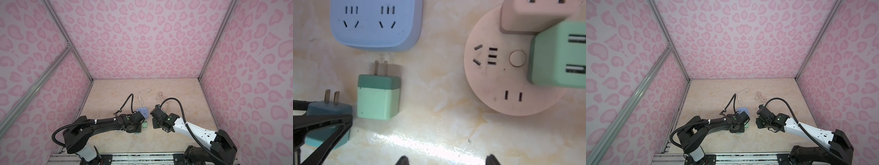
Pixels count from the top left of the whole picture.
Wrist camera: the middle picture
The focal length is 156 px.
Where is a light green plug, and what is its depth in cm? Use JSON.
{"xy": [378, 97], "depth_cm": 16.7}
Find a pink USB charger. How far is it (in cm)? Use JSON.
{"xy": [537, 1], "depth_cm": 10.2}
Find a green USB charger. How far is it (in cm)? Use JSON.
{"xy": [564, 54], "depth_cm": 10.0}
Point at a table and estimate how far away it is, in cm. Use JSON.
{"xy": [537, 153], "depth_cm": 17.0}
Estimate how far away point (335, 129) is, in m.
0.18
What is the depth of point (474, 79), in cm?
15.2
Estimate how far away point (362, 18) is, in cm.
16.7
